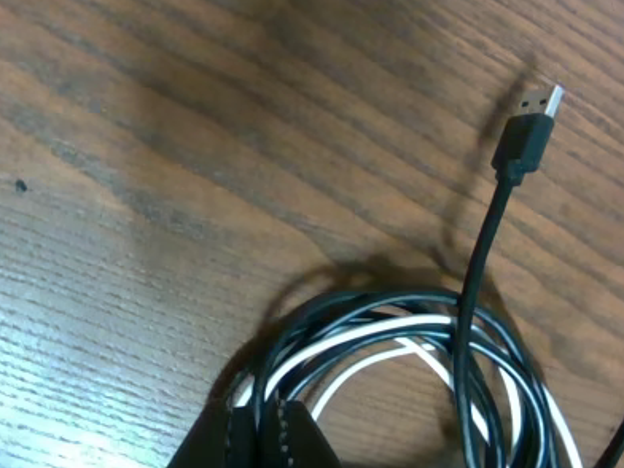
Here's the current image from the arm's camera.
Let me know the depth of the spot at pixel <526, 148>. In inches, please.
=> 6.7
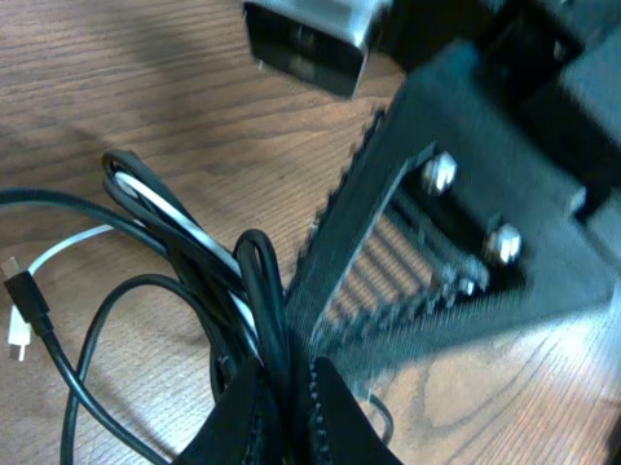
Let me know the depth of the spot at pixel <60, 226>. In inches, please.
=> 8.8
